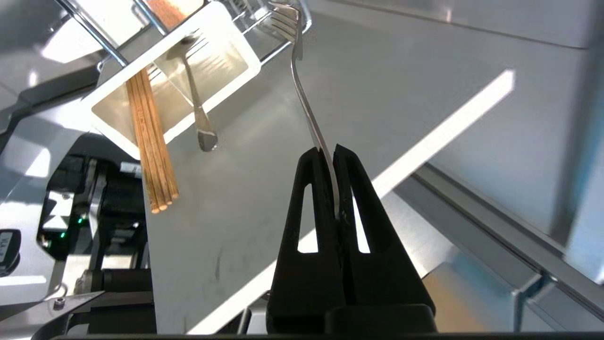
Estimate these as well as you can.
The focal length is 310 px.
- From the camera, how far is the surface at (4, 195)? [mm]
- 565 mm
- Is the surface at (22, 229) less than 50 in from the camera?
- Yes
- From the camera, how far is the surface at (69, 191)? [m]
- 0.646 m
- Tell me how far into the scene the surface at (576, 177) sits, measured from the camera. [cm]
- 33.0 cm
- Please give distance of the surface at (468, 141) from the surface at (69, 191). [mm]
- 774 mm
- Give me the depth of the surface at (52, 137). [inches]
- 22.3 in
